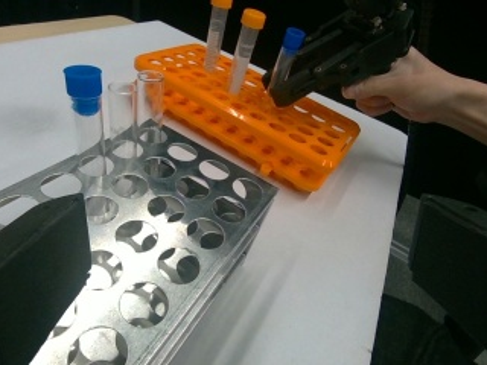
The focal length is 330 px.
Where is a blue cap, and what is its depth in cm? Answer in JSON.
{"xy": [294, 35], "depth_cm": 27.9}
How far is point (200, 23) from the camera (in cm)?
129.9
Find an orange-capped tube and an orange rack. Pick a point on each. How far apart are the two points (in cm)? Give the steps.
Orange-capped tube: pixel (253, 19), depth ~ 29.5 cm
Orange rack: pixel (294, 140), depth ~ 32.2 cm
Offset in the image plane ~ 11.4 cm
Depth offset = 32.2 - 29.5 = 2.7 cm
Distance = sqrt(offset in the image plane**2 + depth offset**2) = sqrt(11.4**2 + 2.7**2) = 11.7 cm
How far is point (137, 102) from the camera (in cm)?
18.9
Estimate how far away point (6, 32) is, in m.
0.480
